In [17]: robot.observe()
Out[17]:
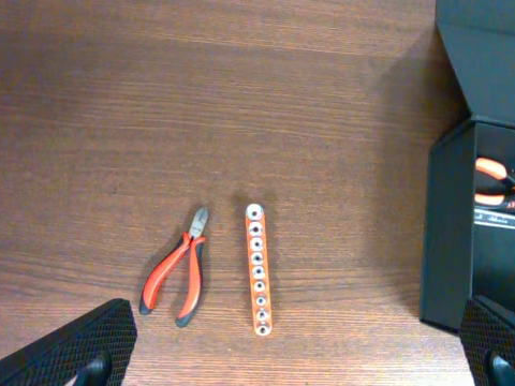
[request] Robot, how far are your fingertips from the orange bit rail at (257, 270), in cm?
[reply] 23.4 cm.
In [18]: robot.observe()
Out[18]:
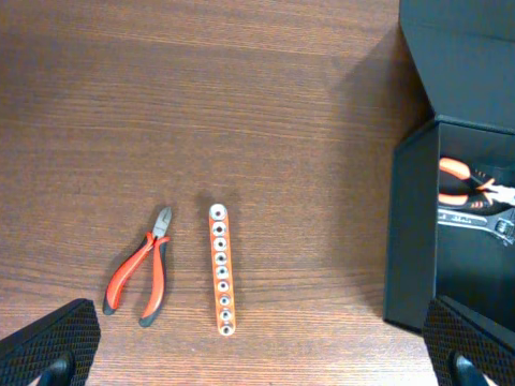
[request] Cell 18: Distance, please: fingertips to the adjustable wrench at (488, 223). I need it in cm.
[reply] 35.5 cm.
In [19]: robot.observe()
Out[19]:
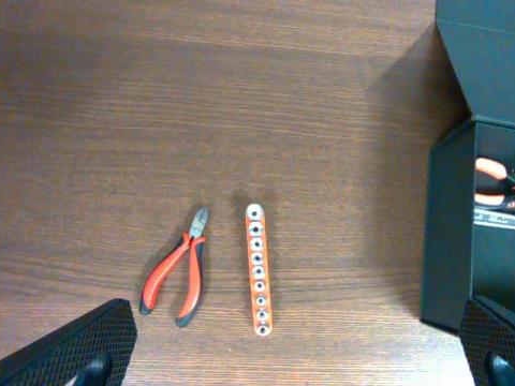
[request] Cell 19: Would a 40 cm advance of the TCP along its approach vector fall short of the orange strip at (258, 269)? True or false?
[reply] False.
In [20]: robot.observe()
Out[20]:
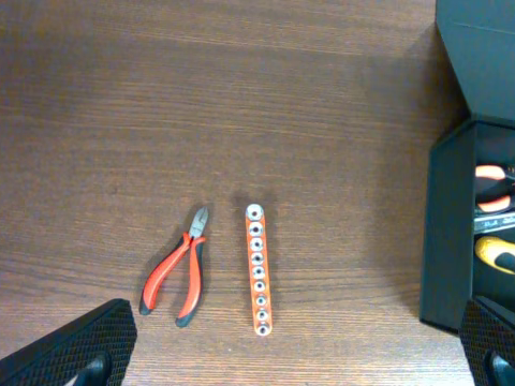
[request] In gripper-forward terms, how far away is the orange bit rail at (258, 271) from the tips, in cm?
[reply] 18.9 cm.
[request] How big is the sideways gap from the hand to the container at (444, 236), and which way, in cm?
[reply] 13.4 cm right.
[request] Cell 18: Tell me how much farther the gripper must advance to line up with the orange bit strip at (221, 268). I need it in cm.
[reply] 18.8 cm.
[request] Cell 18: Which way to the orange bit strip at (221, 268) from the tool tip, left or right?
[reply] Left.
